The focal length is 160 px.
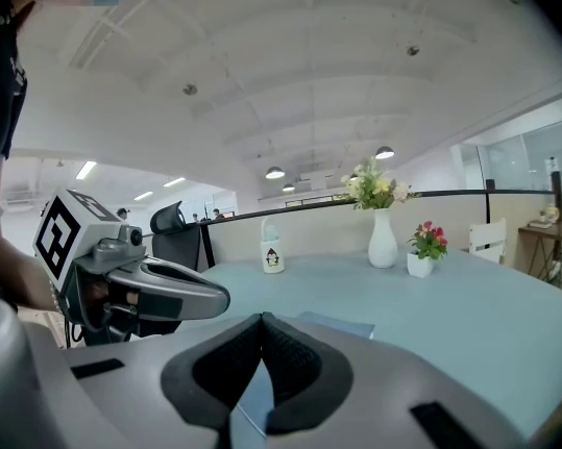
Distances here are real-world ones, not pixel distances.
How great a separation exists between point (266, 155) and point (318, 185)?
239.7cm

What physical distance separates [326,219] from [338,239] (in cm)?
11.1

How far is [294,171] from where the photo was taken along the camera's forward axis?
19.769ft

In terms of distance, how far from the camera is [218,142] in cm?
387.0

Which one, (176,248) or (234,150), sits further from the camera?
(234,150)

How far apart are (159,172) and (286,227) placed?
293.5 cm

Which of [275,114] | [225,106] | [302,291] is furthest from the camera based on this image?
[275,114]

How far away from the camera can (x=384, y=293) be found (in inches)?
13.15

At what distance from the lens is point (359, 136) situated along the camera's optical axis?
4.436 meters

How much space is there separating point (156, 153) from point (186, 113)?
1191 millimetres

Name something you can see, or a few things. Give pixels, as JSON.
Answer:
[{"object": "notebook", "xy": [339, 325]}]

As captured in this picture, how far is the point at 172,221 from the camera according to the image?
73.7 cm

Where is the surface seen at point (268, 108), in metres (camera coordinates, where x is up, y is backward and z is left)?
(2.683, -3.221, 0.237)

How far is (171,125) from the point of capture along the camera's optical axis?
2.381 meters

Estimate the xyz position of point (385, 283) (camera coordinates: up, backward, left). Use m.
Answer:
(-0.157, -0.378, -0.290)

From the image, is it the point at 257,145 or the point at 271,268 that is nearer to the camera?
the point at 271,268

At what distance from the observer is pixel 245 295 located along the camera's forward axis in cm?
42.3

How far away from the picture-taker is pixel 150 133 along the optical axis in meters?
2.003
